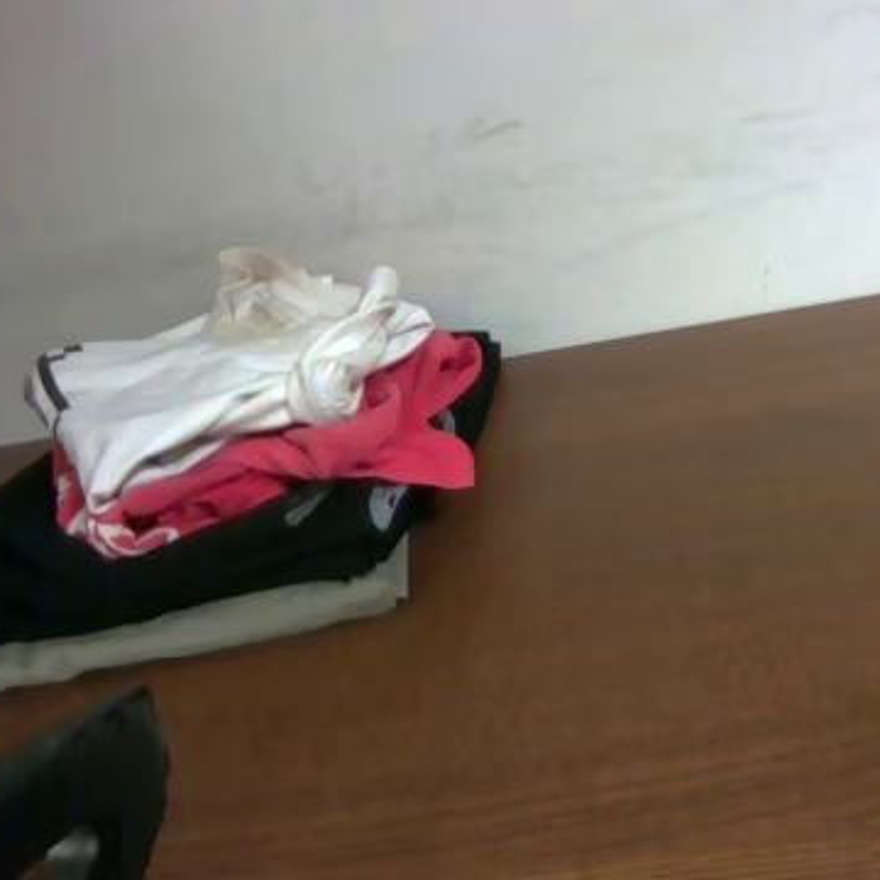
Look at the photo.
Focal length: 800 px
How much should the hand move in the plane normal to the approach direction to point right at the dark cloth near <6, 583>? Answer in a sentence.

Move the gripper 265 millimetres to the left and 155 millimetres down.

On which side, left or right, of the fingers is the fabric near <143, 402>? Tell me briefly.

Left.

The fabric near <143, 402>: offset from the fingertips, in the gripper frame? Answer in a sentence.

Using the gripper's own axes, the move from the fingertips to the fabric near <143, 402> is 207 millimetres to the left, 83 millimetres down and 292 millimetres forward.

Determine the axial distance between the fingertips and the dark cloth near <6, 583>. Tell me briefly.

Roughly 239 millimetres ahead of the tips.

